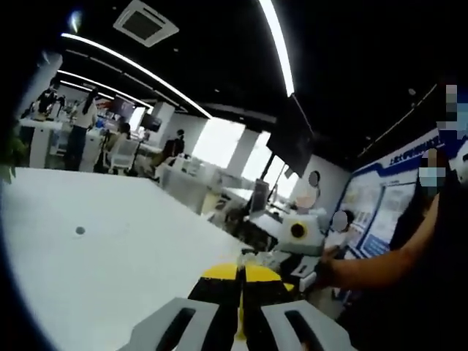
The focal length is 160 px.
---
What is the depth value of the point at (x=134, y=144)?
approx. 214.2 centimetres
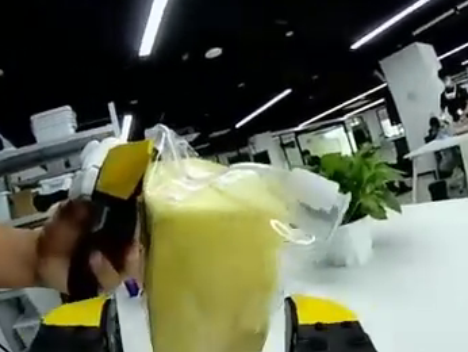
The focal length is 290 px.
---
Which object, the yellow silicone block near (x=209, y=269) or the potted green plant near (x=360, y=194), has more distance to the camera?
the potted green plant
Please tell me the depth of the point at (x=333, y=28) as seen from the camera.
approx. 349.2 centimetres
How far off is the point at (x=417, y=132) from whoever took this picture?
approx. 460.6 centimetres
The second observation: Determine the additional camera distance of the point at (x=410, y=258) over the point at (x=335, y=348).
approx. 54.9 centimetres
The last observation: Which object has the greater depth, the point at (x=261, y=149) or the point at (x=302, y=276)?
the point at (x=261, y=149)
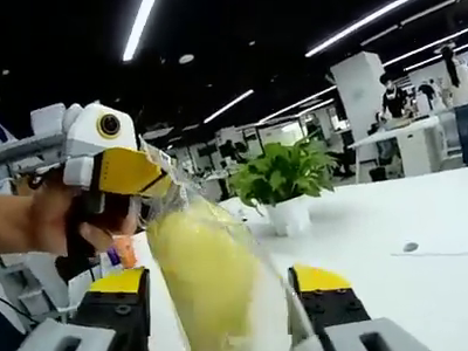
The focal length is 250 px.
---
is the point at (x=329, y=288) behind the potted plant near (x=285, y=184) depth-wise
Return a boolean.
false
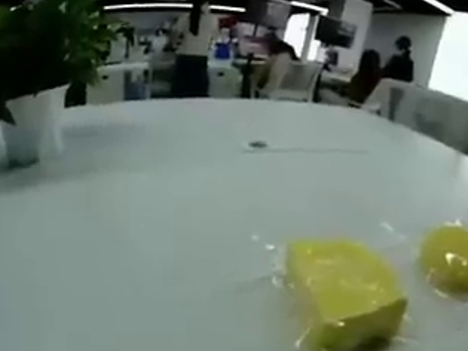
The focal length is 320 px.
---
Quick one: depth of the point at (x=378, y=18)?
approx. 580.3 centimetres
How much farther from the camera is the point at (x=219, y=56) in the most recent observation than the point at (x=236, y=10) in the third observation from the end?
256.9 centimetres
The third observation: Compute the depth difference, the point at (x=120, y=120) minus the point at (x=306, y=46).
approx. -366.3 centimetres
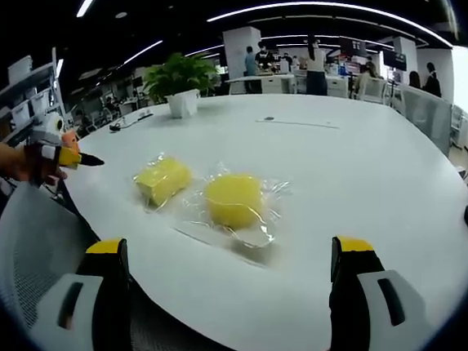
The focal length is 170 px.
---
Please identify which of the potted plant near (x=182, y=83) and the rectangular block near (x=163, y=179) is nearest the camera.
the rectangular block
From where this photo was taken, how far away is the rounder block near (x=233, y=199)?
approx. 21.8 centimetres
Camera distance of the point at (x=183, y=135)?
approx. 56.1 centimetres
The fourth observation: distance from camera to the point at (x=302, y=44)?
approx. 634.6 centimetres
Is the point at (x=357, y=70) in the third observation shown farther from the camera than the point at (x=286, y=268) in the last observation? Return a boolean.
true
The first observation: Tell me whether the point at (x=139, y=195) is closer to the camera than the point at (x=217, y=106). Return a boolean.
true
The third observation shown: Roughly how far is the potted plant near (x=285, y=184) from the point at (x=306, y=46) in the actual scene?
approx. 407.8 centimetres
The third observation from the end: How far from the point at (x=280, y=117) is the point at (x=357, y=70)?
approx. 220.0 centimetres
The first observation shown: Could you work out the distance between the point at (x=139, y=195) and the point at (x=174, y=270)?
approx. 55.8 centimetres
